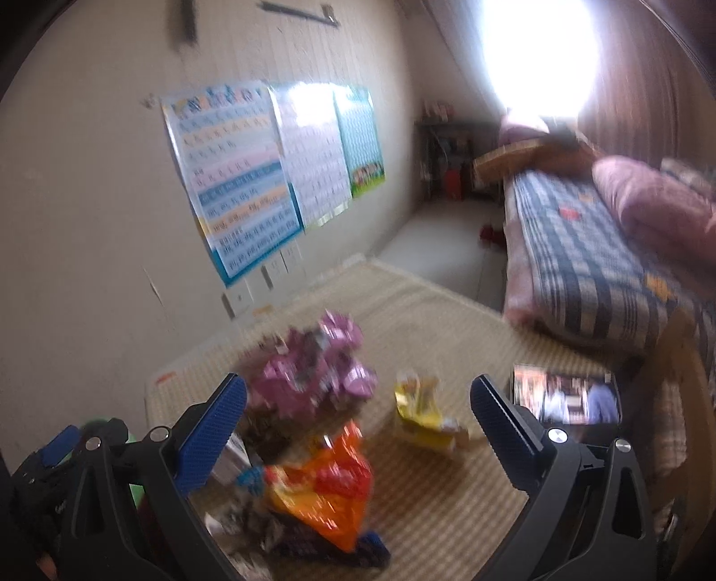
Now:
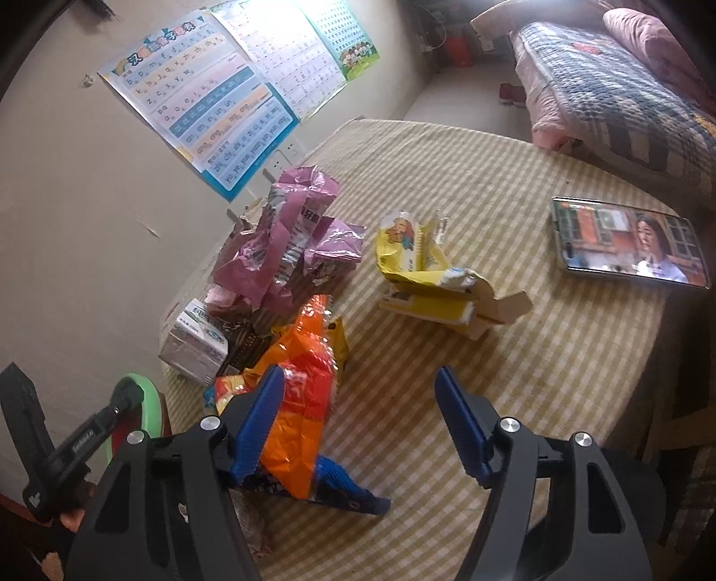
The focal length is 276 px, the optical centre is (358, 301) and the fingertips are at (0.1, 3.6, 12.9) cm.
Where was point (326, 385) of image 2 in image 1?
[367, 482]
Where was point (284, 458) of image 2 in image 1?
[334, 526]
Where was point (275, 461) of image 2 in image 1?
[327, 528]
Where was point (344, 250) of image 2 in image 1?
[361, 387]
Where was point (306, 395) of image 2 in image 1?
[356, 487]
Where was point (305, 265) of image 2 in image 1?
[333, 393]
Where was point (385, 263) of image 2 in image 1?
[401, 410]
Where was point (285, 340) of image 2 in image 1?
[333, 450]
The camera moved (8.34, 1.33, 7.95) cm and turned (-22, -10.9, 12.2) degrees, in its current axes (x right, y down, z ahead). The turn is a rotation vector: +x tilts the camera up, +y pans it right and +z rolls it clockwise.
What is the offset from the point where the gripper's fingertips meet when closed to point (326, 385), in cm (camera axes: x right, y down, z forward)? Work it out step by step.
Same point in image 1: (367, 482)
Lens distortion: too large to triangulate
Depth ~ 13.3 cm
Right of the camera ~ -1.6 cm
Down from the camera ~ 4.2 cm
From the fingertips = (right, down, depth) - fingertips = (-1.6, 4.2, 13.3) - (0.1, 3.6, 12.9) = (-1.7, 0.6, 0.4) cm
If I closed now, would that point be between the fingertips? yes
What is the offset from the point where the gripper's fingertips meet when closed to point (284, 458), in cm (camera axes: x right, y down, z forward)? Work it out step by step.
Same point in image 1: (334, 526)
Lens distortion: too large to triangulate
Depth ~ 12.1 cm
Right of the camera ~ -3.8 cm
Down from the camera ~ 8.1 cm
From the fingertips = (right, down, depth) - fingertips = (-3.8, 8.1, 12.1) - (0.1, 3.6, 12.9) = (-3.9, 4.5, -0.8) cm
If I closed now, would that point be between the fingertips? no
